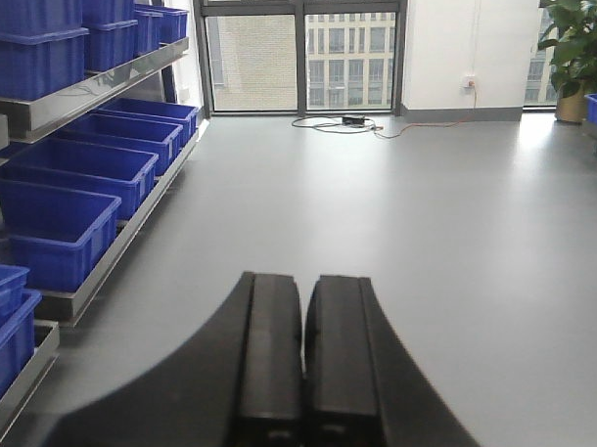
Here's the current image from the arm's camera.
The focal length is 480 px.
### Quick one: depth of the spot at (423, 396)?
(a) 0.09 m (b) 0.06 m
(a)

### I'd like the distance from the camera to the spot at (332, 178).
(a) 2.79 m (b) 5.97 m (c) 12.81 m
(a)

### what depth is the spot at (424, 179) at
(a) 2.73 m (b) 6.90 m (c) 10.97 m (d) 4.34 m
(a)

### How far is the spot at (572, 159) from me, looking through this camera?
(a) 2.94 m (b) 5.91 m
(a)

### Tell me the distance from the viewpoint to the spot at (85, 129).
(a) 2.39 m (b) 1.62 m (c) 3.52 m
(a)

### Would you say the spot at (82, 152) sits under 3 m away from the camera?
(a) Yes (b) No
(a)

